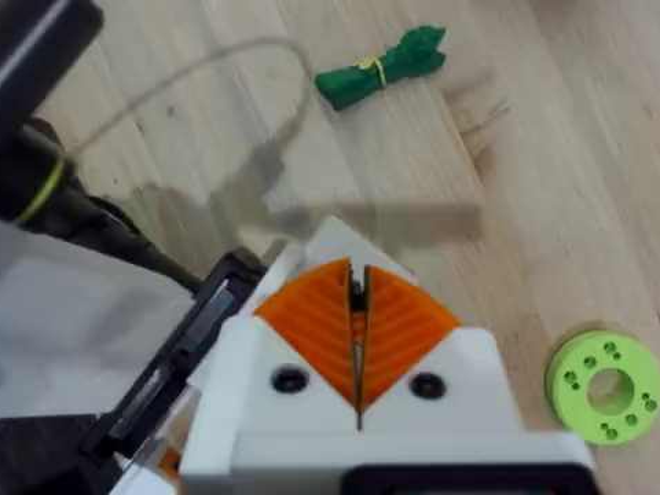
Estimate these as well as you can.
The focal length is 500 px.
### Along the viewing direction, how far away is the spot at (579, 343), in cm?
39.0

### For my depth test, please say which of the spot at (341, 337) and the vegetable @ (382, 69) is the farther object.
vegetable @ (382, 69)

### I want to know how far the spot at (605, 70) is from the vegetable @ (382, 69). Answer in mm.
183

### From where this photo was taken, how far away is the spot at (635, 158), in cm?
39.8

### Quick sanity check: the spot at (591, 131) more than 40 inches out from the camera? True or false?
false

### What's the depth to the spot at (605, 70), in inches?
15.5

